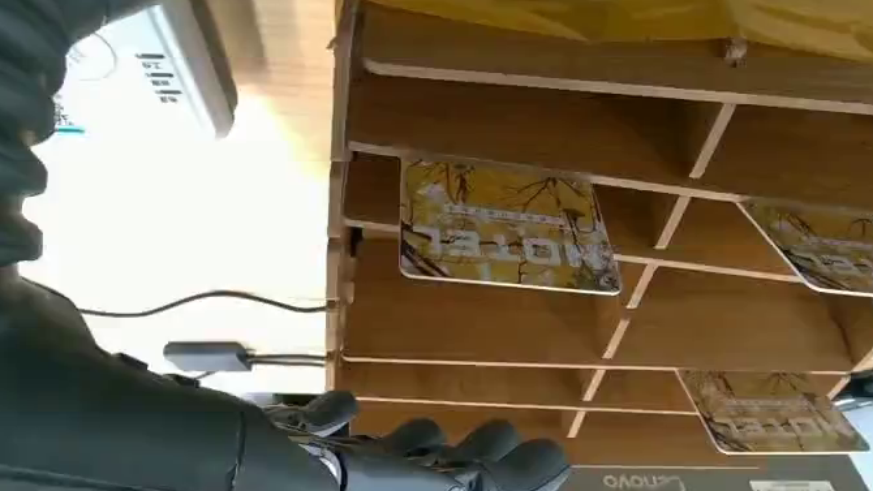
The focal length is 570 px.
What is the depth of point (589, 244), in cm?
14.2
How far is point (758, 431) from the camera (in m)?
0.191
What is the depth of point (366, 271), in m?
0.222
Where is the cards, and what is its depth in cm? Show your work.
Location: (508, 223)
Opposite edges: (400, 215), (606, 233)
Size in the image = √((606 − 400)² + (233 − 215)²) = 207 px
Real size ≈ 5.3 cm
Depth = focal length × real size ÷ size in the image = 570 × 5.3 ÷ 207 = 14.6 cm
